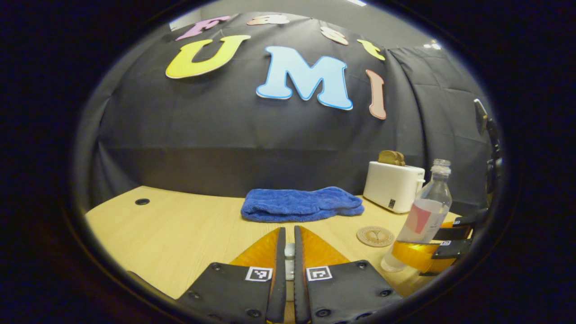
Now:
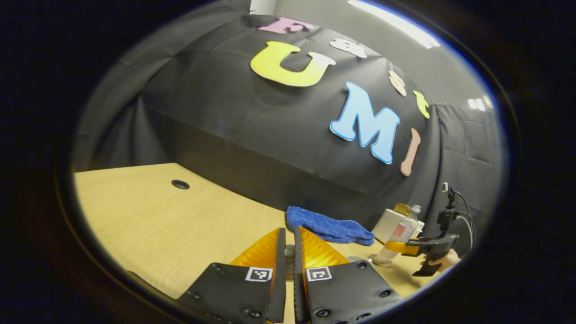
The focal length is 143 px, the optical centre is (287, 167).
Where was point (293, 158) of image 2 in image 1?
[229, 139]
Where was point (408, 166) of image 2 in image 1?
[379, 108]
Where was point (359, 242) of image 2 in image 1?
[342, 214]
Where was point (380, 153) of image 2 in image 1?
[332, 101]
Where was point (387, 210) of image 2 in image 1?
[371, 163]
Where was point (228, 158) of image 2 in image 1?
[174, 163]
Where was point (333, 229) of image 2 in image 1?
[297, 205]
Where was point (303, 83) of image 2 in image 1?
[216, 65]
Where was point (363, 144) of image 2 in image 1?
[306, 97]
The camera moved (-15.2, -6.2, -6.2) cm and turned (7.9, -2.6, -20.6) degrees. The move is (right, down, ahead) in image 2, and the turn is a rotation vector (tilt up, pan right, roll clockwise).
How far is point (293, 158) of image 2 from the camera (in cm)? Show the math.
Match in image 1: (229, 139)
Lens distortion: too large to triangulate
Estimated depth ≈ 50.8 cm
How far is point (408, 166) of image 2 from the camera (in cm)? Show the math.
Match in image 1: (379, 108)
Lens distortion: too large to triangulate
Estimated depth ≈ 61.0 cm
